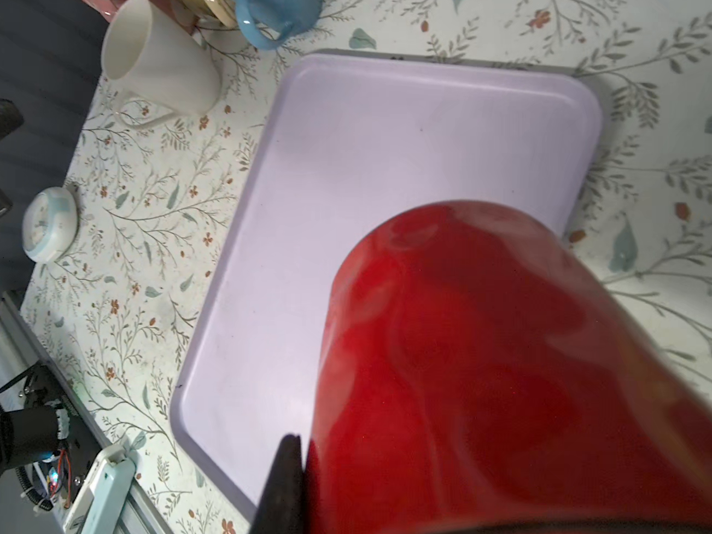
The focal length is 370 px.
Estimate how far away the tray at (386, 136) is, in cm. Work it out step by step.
Actual size ≈ 38.9 cm
Opposite edges: (179, 378), (512, 70)
Apparent size = √((512 - 179)² + (378 - 70)²) = 454 px
Distance = focal length · actual size / apparent size = 370 · 38.9 / 454 = 31.7 cm
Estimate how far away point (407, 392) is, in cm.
6.1
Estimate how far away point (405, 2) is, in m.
0.319
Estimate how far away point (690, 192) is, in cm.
20.5
